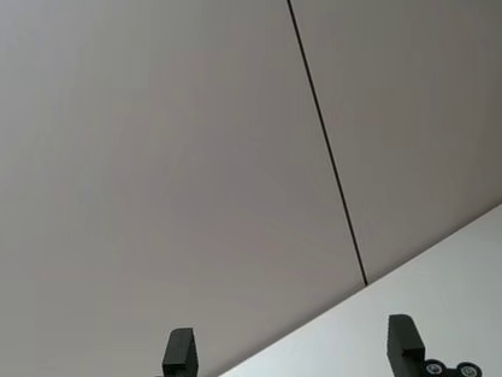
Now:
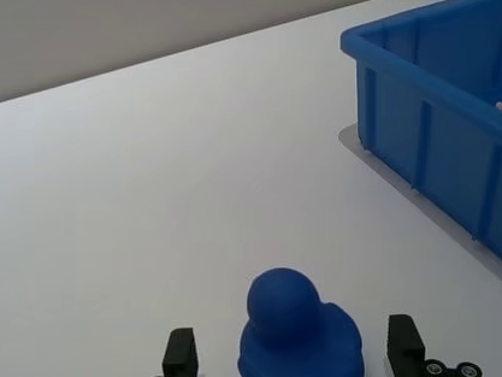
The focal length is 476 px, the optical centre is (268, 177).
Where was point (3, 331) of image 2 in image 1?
out of view
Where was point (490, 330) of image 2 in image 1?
out of view
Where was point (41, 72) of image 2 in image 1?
out of view
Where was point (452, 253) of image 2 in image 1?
out of view
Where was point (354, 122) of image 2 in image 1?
out of view
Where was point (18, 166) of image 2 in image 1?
out of view
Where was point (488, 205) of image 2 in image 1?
out of view
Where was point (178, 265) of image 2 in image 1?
out of view
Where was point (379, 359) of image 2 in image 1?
out of view
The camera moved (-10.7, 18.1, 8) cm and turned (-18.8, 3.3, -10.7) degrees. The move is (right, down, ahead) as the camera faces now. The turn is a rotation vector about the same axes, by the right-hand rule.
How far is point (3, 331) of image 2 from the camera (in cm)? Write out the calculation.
In image 1: out of view, so can't triangulate
Depth by eye ~ 21.4 cm
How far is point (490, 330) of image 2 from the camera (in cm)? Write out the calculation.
In image 1: out of view, so can't triangulate
Depth by eye ~ 19.3 cm
